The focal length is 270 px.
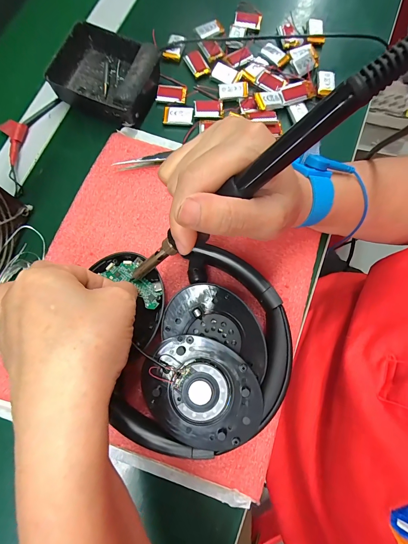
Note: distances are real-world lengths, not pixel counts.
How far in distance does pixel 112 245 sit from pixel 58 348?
5.50 inches

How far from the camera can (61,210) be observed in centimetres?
26.3

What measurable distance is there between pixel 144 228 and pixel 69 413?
0.17 metres

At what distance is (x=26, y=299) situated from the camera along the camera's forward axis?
0.14 meters

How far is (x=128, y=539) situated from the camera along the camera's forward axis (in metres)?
0.13

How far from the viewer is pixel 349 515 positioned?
17.0cm

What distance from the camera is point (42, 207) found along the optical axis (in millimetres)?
263

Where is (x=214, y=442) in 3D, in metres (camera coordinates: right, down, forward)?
(0.007, 0.116, 0.186)

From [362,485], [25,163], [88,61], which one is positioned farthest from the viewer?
[88,61]

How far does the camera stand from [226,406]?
188 millimetres

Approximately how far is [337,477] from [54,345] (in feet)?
0.68

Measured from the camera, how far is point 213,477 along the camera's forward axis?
206 millimetres

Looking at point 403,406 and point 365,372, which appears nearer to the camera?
point 403,406

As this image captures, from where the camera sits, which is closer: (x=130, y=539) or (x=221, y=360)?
(x=130, y=539)

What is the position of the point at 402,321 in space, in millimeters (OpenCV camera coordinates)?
(147, 36, 202)

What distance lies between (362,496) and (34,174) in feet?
1.21

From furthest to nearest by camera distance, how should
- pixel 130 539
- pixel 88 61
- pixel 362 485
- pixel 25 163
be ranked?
pixel 88 61
pixel 25 163
pixel 362 485
pixel 130 539

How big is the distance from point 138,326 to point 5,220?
14.7 cm

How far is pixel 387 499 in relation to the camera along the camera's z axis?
152mm

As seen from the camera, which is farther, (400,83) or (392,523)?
(400,83)

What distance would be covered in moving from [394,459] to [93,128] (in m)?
0.36

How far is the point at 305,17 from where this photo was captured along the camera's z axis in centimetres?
32.9

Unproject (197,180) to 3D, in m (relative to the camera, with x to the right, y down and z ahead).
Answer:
(-0.003, -0.047, 0.140)
